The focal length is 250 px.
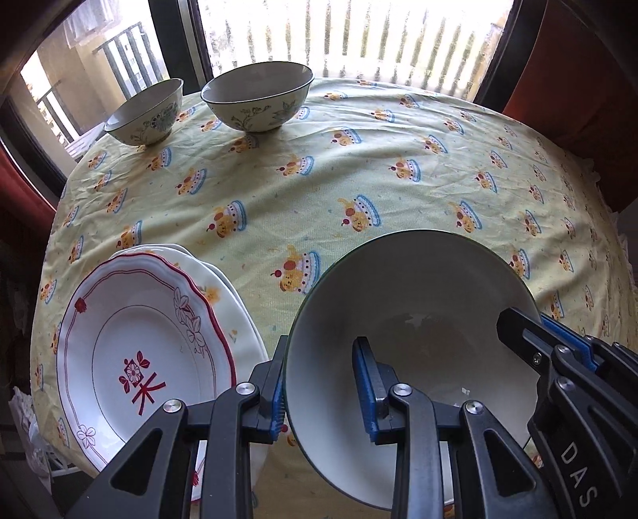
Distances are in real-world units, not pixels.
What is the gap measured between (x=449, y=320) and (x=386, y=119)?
0.285 meters

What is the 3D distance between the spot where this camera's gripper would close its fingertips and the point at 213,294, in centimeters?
7.1

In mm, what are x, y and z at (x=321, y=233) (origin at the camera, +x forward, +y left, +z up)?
(204, 0, 38)

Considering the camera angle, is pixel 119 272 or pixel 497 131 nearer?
pixel 119 272

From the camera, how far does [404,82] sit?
148.6cm

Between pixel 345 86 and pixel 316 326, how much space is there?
0.390 meters

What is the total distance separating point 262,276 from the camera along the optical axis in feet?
0.615

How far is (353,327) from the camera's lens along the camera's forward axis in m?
0.113

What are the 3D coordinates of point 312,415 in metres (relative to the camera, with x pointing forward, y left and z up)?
(0.085, 0.003, -0.053)

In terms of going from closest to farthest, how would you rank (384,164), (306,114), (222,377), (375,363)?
(375,363)
(222,377)
(384,164)
(306,114)

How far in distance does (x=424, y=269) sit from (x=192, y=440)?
0.406ft

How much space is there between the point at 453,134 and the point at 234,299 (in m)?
0.359

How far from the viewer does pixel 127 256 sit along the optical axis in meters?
0.133

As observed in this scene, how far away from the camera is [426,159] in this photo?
247 mm

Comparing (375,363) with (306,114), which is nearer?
(375,363)

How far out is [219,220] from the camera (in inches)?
7.78

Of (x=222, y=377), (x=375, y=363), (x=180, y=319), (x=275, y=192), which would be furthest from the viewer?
(x=275, y=192)

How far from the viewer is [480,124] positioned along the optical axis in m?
0.300

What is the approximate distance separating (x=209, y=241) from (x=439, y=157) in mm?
275

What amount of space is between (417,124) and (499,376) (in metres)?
0.322

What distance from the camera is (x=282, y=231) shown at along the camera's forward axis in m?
0.202

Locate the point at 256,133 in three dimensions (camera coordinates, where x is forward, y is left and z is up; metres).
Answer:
(0.254, 0.079, 0.177)

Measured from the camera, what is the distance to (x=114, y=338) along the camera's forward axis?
138mm

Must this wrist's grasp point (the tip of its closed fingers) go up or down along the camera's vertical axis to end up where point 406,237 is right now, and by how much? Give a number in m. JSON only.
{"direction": "up", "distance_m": 0.054}

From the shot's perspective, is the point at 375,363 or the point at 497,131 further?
the point at 497,131

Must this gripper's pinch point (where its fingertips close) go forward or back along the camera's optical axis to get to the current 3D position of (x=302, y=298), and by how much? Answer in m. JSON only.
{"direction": "forward", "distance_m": 0.054}

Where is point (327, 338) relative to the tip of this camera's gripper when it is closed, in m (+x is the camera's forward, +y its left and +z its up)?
(-0.027, -0.003, 0.009)
